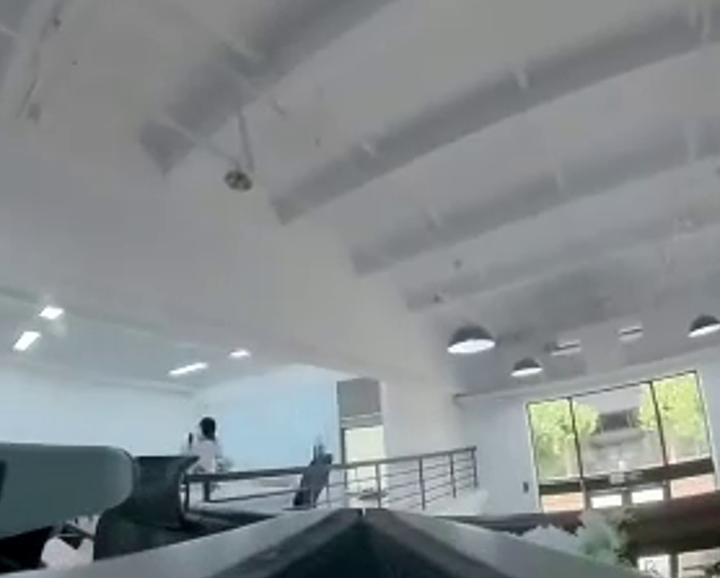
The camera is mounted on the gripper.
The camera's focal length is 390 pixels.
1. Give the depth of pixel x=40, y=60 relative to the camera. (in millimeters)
~1968 millimeters
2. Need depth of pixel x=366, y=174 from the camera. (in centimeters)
~384.5 centimeters
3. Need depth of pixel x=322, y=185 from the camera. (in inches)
~161.0 inches
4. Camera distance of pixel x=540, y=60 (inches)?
~108.0 inches
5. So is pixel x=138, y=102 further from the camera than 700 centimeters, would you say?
no
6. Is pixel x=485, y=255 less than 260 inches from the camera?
yes
